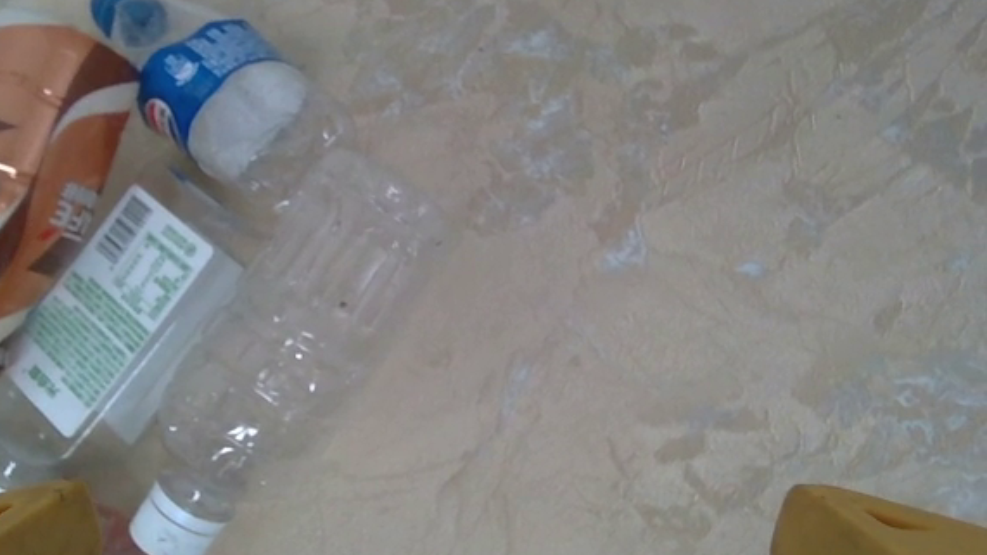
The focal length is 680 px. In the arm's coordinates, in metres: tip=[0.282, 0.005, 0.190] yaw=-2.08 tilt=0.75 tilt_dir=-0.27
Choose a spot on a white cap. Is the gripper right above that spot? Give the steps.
White cap: pixel (166, 533)
Going straight down, the gripper lands at: (537, 475)
Error right in the image ≈ -0.128 m
Error up in the image ≈ -0.020 m
Image right, in the arm's axes = (cos(yaw), sin(yaw)) = (cos(-2.08), sin(-2.08)) = (-0.487, -0.873)
Image up, in the arm's axes = (-sin(yaw), cos(yaw)) = (0.873, -0.487)
Move = error right * image right + error up * image up = -0.128 * (-0.487, -0.873) + (-0.020) * (0.873, -0.487) = (0.045, 0.121) m
Goal = tip + move = (0.282, 0.005) + (0.045, 0.121) = (0.327, 0.126) m
Length of the move = sqrt(0.045^2 + 0.121^2) = 0.129 m
Lined up (within 0.02 m)? 0.129 >= 0.02, so no
